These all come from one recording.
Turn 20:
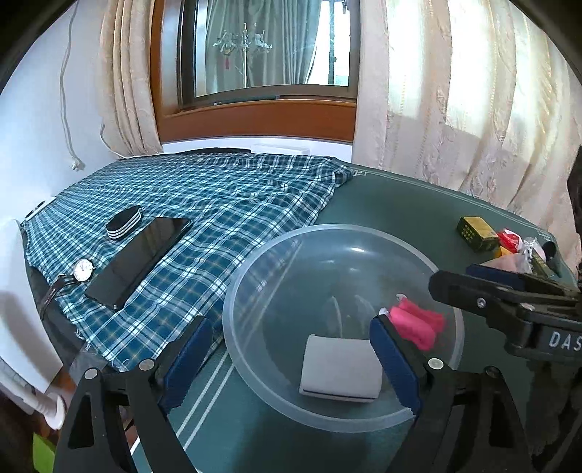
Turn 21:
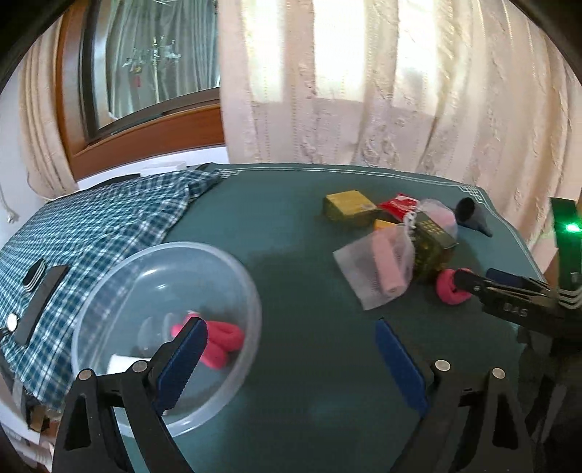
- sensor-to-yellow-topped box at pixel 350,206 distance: 30.8 cm
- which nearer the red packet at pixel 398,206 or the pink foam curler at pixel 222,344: the pink foam curler
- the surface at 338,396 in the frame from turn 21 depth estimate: 15.7 cm
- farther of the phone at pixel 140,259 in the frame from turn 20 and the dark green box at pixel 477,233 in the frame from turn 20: the dark green box
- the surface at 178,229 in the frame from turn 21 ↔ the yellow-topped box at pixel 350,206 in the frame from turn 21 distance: 27.4 cm
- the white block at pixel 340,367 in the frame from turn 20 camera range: 14.4 cm
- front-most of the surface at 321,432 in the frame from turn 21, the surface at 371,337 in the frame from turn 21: the surface at 321,432 in the frame from turn 21
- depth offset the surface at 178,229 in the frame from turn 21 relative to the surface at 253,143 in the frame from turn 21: -16.8 cm
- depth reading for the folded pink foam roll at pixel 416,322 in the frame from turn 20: 16.7 cm
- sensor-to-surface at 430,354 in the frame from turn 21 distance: 17.5 cm
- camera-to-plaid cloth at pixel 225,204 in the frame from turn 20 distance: 29.7 cm
